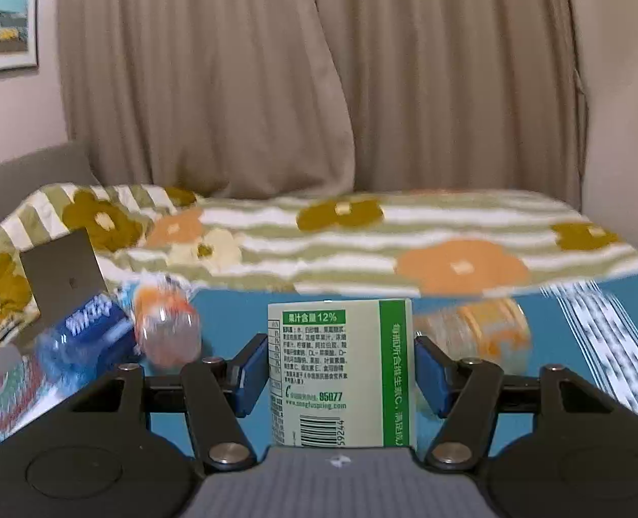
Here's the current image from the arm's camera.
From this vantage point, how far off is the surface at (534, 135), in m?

1.218 metres

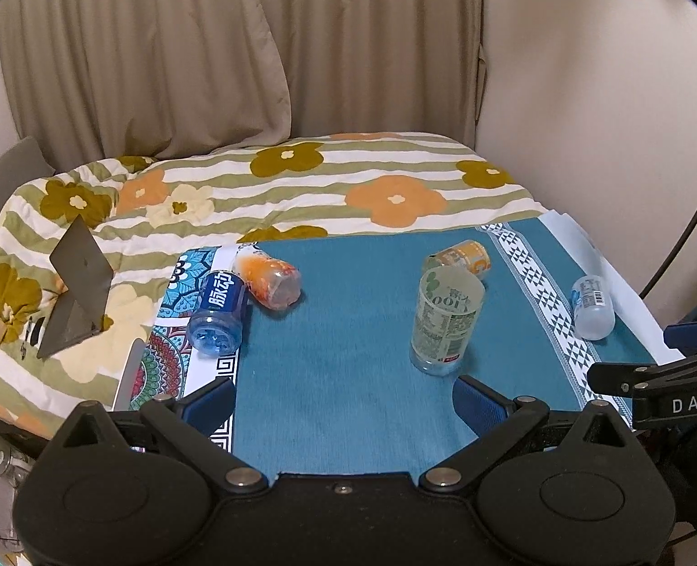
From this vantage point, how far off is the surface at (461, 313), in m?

0.283 metres

